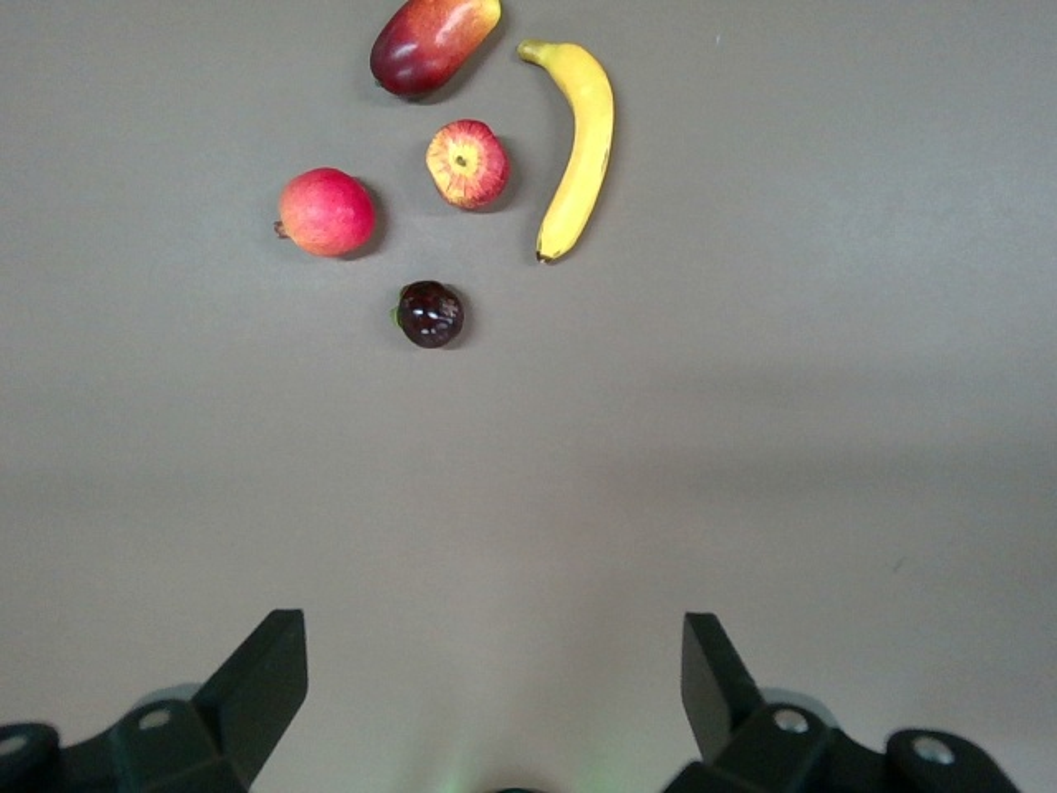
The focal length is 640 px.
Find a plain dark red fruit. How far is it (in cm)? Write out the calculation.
Position in the image: (426, 314)
Edge pixels: (395, 314), (463, 314)
Apparent size = 463 − 395 = 68 px
True size ≈ 6.0 cm
Depth = focal length × true size / apparent size = 640 × 6.0 / 68 = 56.5 cm
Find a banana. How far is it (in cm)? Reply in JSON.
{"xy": [573, 70], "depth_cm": 53.9}
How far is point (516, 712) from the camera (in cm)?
68.0
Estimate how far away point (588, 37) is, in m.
0.567
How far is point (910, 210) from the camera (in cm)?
57.7
